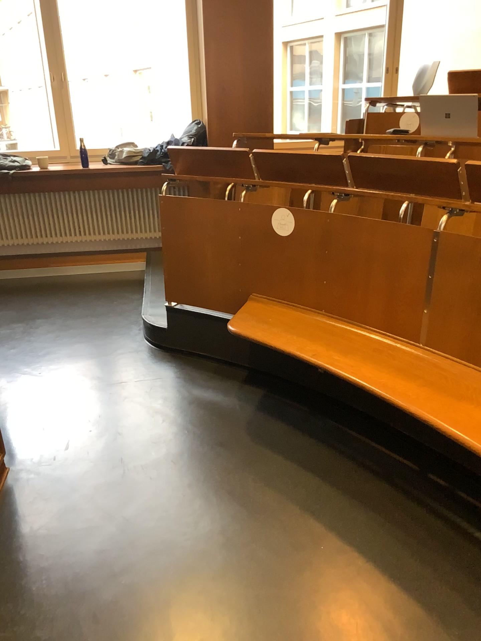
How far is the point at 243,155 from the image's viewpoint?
2.87m

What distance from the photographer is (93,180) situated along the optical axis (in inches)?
188

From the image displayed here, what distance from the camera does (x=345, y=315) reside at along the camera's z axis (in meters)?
2.55

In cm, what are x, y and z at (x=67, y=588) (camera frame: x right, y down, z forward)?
(-57, 91, 176)

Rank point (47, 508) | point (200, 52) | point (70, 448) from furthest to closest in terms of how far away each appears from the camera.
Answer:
point (200, 52)
point (70, 448)
point (47, 508)

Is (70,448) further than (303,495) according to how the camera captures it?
Yes

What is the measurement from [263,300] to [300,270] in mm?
279

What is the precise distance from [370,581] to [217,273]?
1.77 m

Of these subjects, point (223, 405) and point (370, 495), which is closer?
point (370, 495)

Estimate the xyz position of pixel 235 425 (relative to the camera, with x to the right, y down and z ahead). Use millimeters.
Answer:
(-20, 553, 2625)

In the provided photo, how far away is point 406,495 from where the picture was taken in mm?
2127

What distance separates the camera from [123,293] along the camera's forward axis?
4500 millimetres

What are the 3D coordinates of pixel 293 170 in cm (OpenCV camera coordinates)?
(27, -72, 268)

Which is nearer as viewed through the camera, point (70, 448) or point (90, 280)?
point (70, 448)

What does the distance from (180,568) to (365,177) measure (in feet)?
5.82

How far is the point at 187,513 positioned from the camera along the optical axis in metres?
2.06

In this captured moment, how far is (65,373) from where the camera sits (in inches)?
125

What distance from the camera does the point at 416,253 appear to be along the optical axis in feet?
7.16

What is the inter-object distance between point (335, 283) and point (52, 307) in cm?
252

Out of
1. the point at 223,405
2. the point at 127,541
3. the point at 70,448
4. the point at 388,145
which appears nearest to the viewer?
the point at 127,541

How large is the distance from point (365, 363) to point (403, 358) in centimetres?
17

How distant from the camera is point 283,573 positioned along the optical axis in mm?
1796

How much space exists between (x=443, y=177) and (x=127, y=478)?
1803 mm
